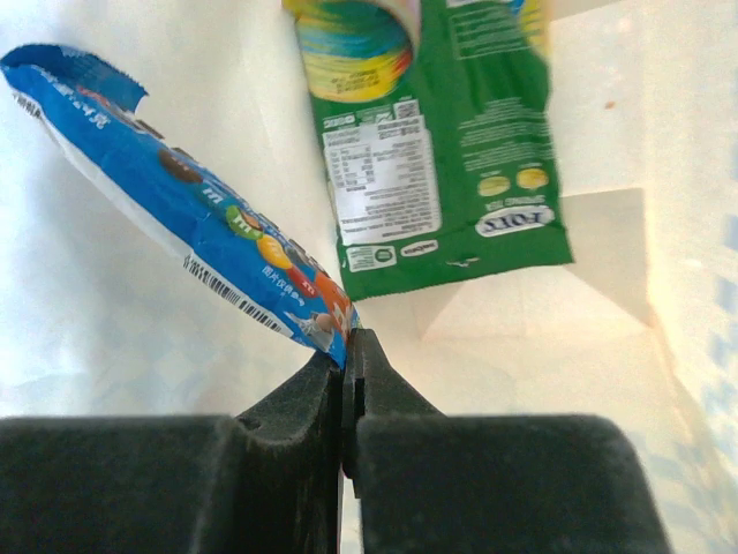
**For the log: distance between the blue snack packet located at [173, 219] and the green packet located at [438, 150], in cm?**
16.7 centimeters

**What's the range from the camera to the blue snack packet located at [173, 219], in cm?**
10.8 centimeters

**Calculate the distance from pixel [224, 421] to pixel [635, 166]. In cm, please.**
27.4 centimeters

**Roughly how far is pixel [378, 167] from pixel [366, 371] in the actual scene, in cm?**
16.6 centimeters

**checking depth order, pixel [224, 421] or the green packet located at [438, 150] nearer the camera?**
pixel [224, 421]

